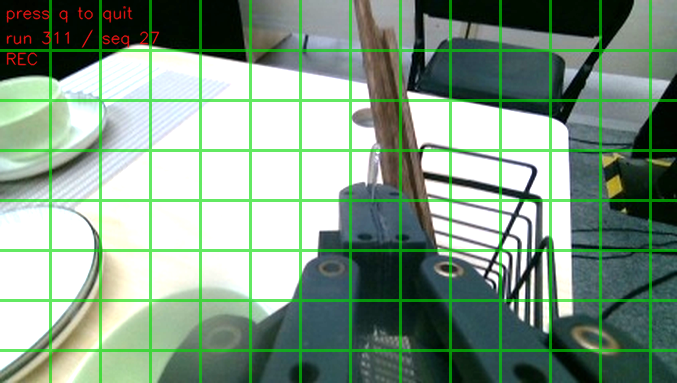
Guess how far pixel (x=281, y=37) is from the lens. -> Somewhere near 225.0cm.
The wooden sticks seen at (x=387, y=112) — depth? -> Its depth is about 19.4cm.
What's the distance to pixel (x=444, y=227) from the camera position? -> Maybe 34.7cm.
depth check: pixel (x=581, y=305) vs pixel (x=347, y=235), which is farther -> Pixel (x=581, y=305) is the more distant one.
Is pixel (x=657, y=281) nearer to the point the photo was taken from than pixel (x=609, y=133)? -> Yes.
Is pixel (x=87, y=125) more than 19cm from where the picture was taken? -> Yes.
